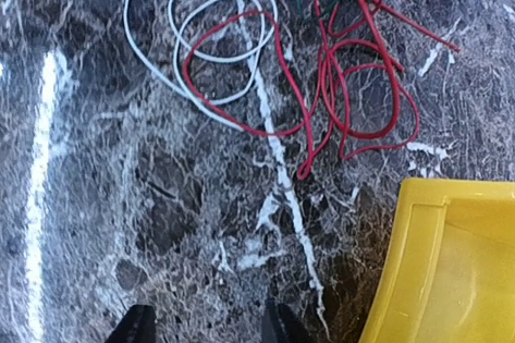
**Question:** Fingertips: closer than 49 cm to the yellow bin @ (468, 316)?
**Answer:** Yep

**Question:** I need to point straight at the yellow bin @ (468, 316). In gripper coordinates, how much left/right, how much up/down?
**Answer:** Right: 18.2 cm and down: 11.3 cm

